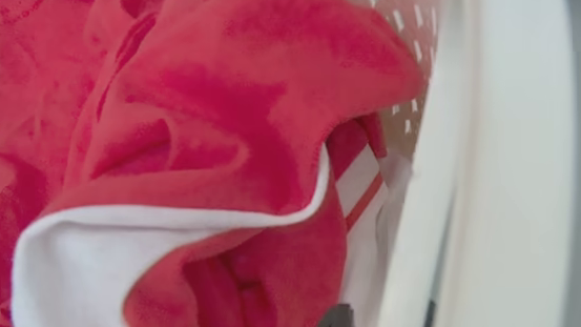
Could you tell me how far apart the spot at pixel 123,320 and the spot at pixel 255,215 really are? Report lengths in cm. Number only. 4.4
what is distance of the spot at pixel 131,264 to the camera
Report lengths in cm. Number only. 13.5
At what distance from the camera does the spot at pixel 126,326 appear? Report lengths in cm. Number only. 13.7
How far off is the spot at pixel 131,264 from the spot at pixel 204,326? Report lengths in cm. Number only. 2.7
